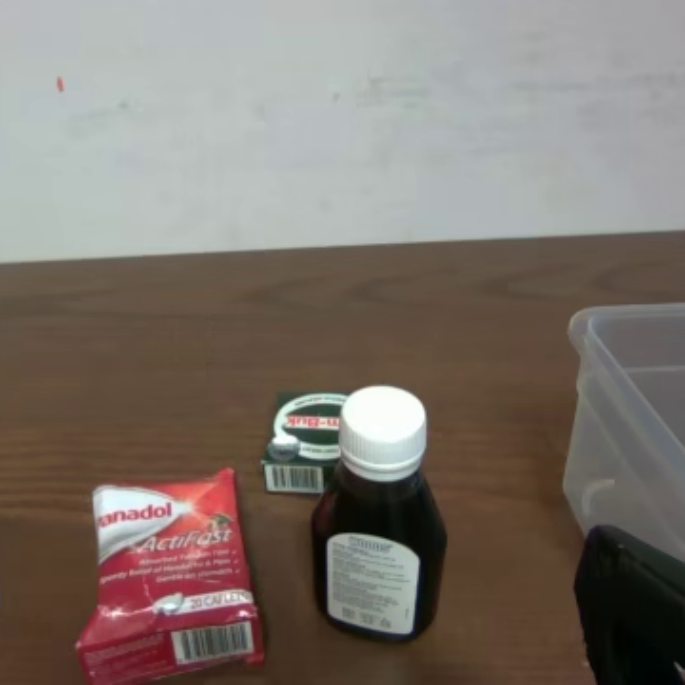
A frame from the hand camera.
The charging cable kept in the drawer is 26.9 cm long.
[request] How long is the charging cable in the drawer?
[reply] 26.9 cm
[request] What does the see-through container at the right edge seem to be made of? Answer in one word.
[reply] Plastic
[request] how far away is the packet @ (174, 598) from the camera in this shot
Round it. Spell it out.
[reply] twenty-four centimetres
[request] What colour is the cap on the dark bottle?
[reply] The cap on the bottle is white.
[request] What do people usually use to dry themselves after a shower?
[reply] A towel
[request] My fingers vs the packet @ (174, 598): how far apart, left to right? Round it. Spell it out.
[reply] four centimetres left
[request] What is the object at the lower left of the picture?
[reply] A red Panadol box
